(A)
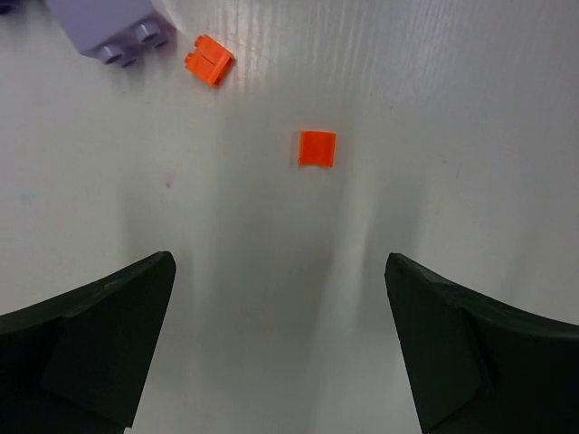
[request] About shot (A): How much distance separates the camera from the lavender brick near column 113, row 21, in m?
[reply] 0.121 meters
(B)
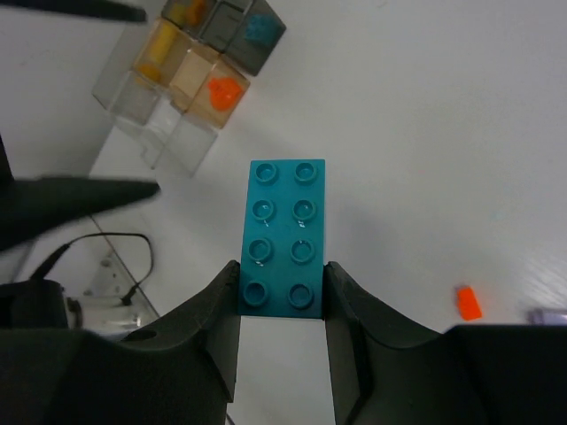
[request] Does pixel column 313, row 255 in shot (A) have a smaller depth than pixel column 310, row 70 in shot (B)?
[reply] yep
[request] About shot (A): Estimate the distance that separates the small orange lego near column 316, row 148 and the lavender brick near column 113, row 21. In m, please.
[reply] 0.093 meters
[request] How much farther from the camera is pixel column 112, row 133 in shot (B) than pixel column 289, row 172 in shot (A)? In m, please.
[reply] 0.432 meters
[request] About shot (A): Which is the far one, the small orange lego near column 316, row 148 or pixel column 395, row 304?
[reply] the small orange lego near column 316, row 148
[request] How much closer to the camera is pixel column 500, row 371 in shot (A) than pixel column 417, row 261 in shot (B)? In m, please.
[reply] 0.242 meters
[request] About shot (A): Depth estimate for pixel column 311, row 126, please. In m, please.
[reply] 0.167 meters
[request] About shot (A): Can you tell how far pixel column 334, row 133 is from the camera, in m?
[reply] 0.168 meters
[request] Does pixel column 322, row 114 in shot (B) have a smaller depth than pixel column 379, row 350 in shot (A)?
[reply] nope
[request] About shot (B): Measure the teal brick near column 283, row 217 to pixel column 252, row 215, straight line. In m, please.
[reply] 0.013 meters
